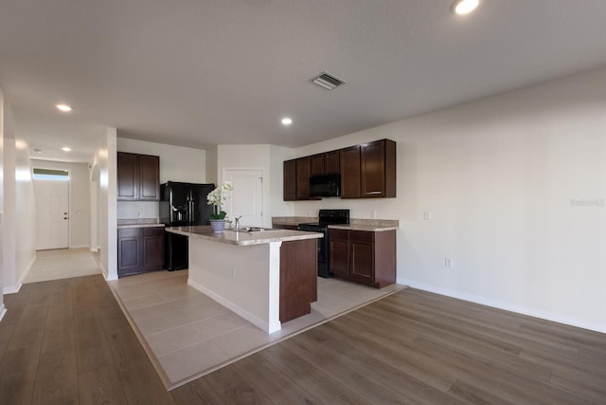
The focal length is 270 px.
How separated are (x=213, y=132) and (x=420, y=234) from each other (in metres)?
3.77

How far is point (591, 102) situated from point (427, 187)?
1.77 m

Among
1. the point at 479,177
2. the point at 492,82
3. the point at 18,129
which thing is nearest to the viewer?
the point at 492,82

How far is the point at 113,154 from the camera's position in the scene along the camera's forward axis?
14.6 feet

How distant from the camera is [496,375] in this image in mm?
1905

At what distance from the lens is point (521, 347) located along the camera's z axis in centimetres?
228

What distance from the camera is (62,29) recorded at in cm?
196

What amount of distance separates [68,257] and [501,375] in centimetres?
835

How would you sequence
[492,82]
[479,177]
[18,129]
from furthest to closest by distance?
[18,129] > [479,177] > [492,82]

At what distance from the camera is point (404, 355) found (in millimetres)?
2160

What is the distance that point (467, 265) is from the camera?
11.2 ft

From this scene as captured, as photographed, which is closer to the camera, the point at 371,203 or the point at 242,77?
the point at 242,77

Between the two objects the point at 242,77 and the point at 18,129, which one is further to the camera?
the point at 18,129

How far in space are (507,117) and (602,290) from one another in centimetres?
197

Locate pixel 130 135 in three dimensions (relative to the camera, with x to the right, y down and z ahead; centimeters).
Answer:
(-311, -121, 483)

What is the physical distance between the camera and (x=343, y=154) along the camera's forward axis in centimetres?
462

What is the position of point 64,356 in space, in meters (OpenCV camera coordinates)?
(-1.89, 1.22, 2.13)

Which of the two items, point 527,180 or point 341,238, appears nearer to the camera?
point 527,180

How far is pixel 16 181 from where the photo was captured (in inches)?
155

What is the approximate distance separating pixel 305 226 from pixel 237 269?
6.51ft

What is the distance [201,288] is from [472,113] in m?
4.26

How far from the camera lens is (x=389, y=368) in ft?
6.50

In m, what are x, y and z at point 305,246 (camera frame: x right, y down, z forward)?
(0.03, 0.47, 2.87)
